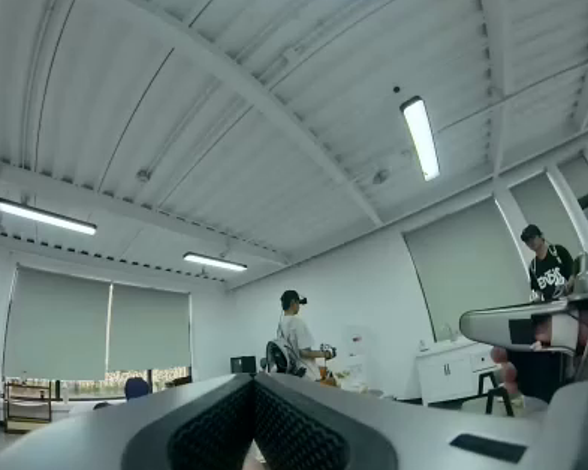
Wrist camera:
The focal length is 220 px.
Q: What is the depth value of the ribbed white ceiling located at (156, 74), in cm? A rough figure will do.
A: 121 centimeters
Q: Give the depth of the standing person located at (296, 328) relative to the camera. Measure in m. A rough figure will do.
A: 1.91 meters
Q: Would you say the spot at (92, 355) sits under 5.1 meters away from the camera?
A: yes
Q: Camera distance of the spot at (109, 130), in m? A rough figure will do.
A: 1.41 meters
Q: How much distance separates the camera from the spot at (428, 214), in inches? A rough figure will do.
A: 133 inches
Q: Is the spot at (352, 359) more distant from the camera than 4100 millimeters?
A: no
